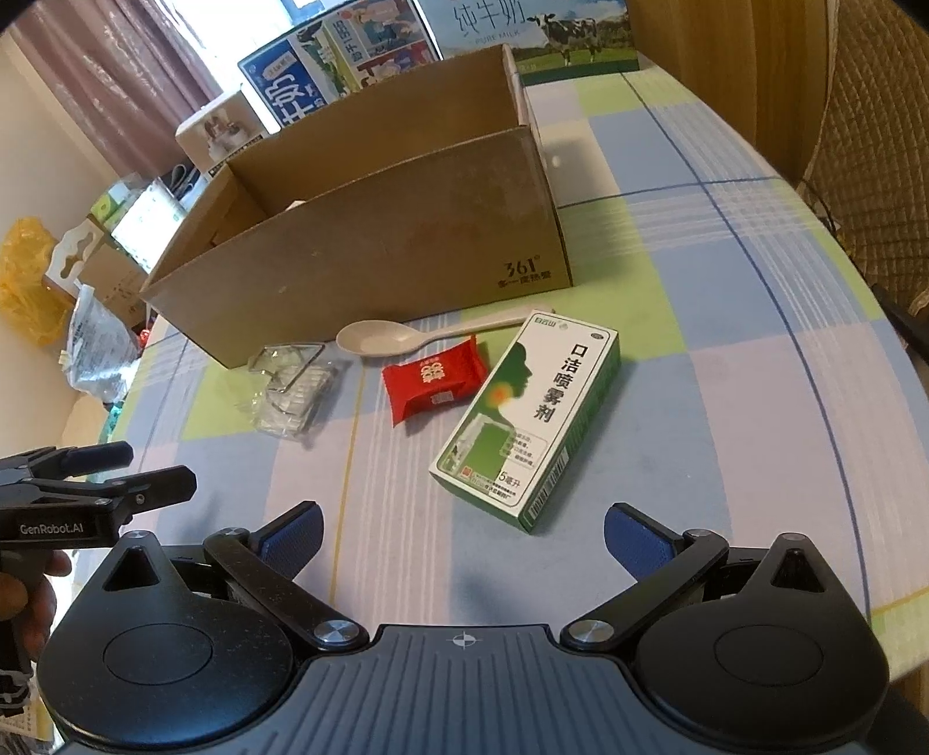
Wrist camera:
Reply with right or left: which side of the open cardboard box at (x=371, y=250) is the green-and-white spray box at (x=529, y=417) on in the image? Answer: right
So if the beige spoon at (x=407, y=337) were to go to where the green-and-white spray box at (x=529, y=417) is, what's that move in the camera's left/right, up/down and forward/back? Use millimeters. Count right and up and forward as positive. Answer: (72, -54, -98)
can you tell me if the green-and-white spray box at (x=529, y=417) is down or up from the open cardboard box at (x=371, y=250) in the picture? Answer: down
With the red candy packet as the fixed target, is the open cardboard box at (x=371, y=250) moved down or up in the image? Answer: down
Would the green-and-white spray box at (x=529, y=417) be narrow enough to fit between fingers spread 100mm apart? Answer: yep
